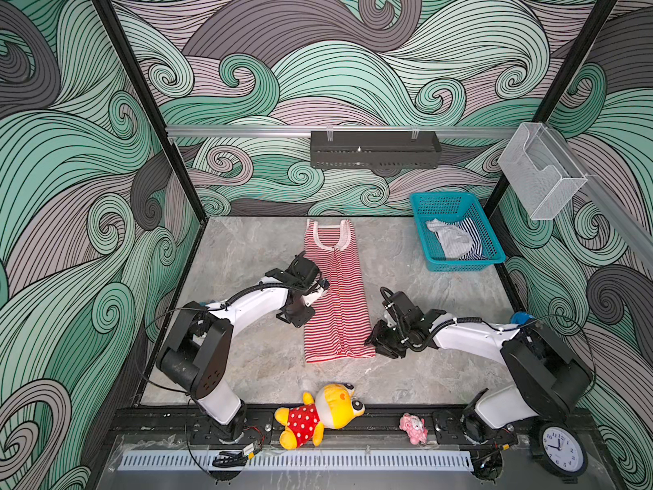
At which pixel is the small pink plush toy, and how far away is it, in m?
(416, 428), 0.717 m
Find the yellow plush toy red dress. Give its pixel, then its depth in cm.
(334, 406), 71.7 cm
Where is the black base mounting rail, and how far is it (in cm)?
(138, 429), 75.4 cm
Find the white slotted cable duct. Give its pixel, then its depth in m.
(146, 459), 0.713 m
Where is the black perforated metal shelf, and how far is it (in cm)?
(414, 148), 97.0 cm
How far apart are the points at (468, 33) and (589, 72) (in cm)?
33.1
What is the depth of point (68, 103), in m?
0.639
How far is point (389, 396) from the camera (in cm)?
80.4
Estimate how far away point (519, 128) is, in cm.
90.8
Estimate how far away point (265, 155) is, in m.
1.061
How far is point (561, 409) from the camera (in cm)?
42.3
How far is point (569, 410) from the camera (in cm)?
42.7
